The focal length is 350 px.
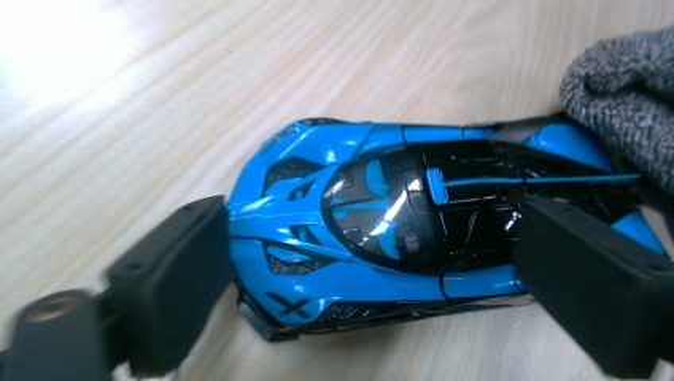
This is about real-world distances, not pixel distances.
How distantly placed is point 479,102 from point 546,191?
7.5 cm

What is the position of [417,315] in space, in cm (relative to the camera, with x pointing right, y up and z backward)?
(2.6, -4.0, -11.2)

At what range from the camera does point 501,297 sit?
0.356ft

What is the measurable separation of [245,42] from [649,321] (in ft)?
0.552

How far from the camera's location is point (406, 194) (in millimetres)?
110

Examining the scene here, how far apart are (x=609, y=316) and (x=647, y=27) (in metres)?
0.256

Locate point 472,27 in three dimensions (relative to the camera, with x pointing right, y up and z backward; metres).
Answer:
(0.077, 0.092, -0.194)

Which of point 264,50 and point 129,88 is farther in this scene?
point 264,50

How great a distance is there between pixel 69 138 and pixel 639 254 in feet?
0.557

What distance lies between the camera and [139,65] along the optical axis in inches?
5.73

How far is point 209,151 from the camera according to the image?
0.133 m

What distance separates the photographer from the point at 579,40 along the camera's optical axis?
0.675 feet

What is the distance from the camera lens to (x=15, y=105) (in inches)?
5.05

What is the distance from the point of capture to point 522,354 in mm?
117

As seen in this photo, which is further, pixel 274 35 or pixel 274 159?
pixel 274 35

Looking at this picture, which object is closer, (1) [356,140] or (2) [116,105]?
(1) [356,140]

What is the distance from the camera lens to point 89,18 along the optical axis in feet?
0.502

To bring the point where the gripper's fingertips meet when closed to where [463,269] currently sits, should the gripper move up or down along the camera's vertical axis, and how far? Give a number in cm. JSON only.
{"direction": "down", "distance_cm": 1.8}

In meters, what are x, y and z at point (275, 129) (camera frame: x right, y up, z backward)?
(-0.025, 0.025, -0.142)

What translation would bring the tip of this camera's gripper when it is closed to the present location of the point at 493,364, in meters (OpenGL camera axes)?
(0.042, -0.050, 0.000)

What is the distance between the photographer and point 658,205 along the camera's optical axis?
128 millimetres

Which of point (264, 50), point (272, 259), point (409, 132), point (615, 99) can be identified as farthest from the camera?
point (264, 50)

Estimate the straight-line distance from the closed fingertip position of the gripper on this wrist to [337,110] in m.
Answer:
0.058

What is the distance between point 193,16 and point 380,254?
143mm

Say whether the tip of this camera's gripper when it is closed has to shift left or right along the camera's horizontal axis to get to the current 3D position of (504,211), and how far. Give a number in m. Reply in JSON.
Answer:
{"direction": "right", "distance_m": 0.040}

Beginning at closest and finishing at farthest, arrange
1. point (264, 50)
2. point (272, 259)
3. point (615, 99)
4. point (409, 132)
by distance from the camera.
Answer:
point (272, 259) → point (409, 132) → point (615, 99) → point (264, 50)

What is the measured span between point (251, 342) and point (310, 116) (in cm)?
9.0
